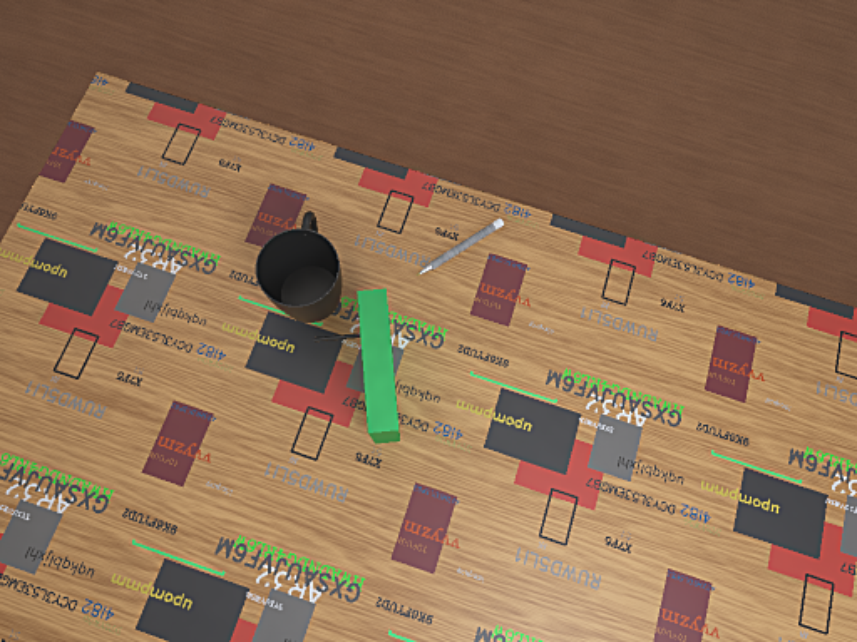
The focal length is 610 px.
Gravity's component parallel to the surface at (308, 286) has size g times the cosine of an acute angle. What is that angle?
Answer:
90°
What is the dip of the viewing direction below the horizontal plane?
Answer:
74°
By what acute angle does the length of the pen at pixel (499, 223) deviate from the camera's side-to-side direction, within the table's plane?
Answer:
34°
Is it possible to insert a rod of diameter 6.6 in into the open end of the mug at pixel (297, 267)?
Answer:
no
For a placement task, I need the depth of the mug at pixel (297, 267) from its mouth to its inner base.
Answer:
3.5 in
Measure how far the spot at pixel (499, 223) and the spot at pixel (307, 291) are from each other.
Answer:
9.9 in
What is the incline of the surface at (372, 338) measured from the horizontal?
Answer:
0°
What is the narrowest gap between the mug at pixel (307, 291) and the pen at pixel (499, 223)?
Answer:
3.6 in
